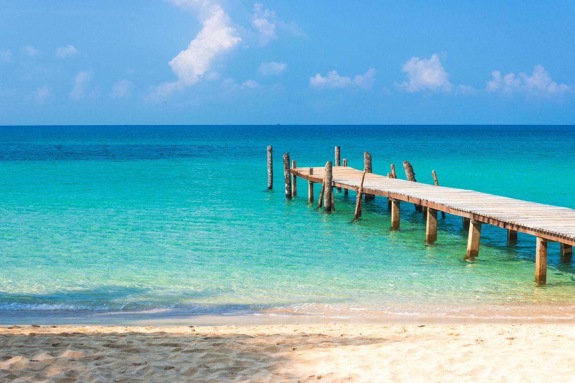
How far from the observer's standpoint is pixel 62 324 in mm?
8220

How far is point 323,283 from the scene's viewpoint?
1074cm

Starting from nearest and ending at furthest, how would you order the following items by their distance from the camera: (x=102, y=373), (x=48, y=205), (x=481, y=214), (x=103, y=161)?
1. (x=102, y=373)
2. (x=481, y=214)
3. (x=48, y=205)
4. (x=103, y=161)

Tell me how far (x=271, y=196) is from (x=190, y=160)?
85.7 feet

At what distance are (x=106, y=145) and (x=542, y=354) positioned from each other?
246 feet

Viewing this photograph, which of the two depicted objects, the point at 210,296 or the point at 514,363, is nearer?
the point at 514,363

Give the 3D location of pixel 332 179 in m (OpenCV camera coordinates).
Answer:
(1.65, -0.44, 19.77)

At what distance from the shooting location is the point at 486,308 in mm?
9134

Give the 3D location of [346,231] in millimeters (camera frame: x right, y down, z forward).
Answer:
(1763, 1197, 16099)

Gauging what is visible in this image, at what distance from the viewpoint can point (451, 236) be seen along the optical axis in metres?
15.4

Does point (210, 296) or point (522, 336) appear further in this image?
point (210, 296)

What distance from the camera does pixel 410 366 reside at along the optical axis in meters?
5.89

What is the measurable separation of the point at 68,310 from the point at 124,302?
36.0 inches

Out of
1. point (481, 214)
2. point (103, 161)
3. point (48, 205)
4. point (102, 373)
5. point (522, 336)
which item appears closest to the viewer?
point (102, 373)

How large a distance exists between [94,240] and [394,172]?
12.1 m

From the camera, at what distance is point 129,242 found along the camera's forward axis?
1430 cm

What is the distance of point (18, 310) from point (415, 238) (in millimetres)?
10083

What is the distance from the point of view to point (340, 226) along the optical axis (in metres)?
16.9

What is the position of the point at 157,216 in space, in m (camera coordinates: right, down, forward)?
(-4.47, 0.85, 18.56)

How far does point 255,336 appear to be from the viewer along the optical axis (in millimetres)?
7235

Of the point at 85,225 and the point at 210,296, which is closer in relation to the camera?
the point at 210,296

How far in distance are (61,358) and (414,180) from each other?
1700cm

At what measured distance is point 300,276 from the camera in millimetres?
11225
